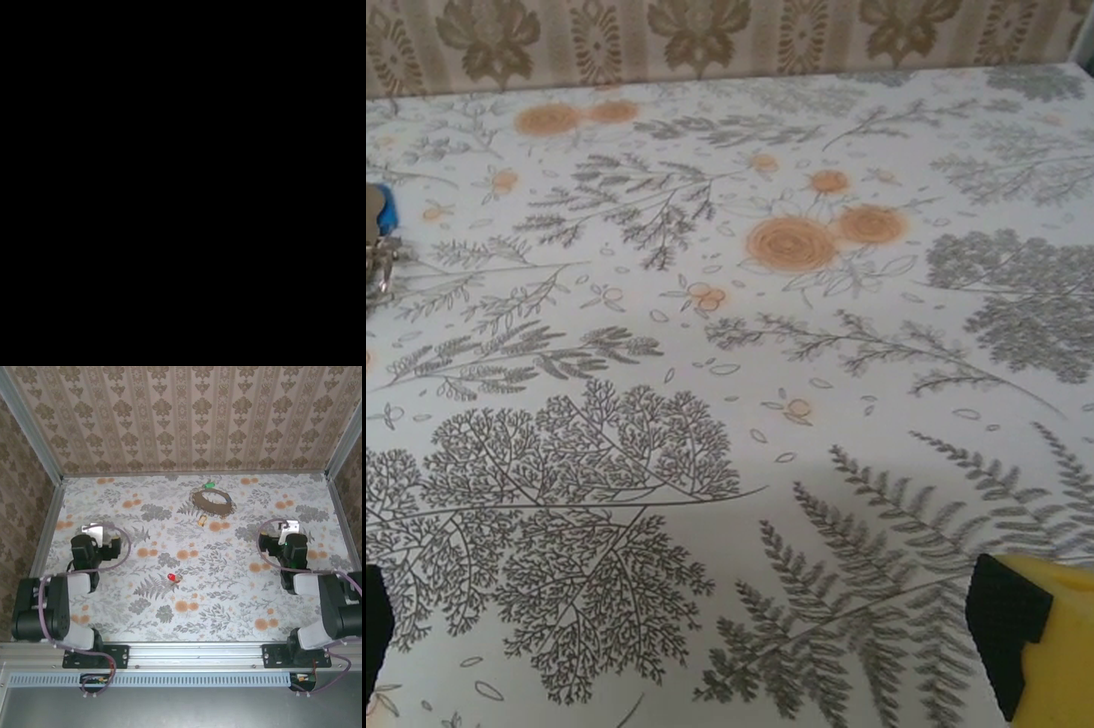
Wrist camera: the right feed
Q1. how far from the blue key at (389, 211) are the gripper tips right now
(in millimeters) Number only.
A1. 276

